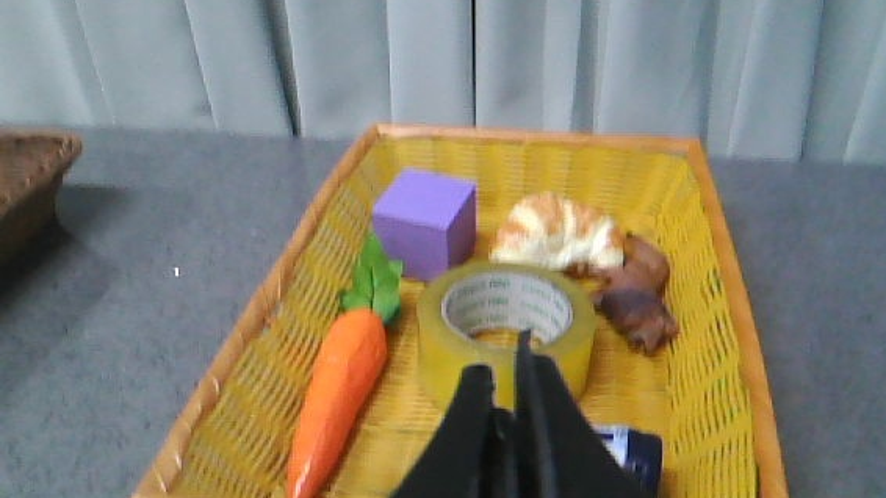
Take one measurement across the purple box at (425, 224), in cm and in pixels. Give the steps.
Actual span ≈ 7.9 cm
Edge pixels: (373, 224), (475, 224)
Span in the image = 475 - 373 = 102 px
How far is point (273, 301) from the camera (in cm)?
48.4
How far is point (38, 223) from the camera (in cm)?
63.4
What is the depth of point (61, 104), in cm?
84.8
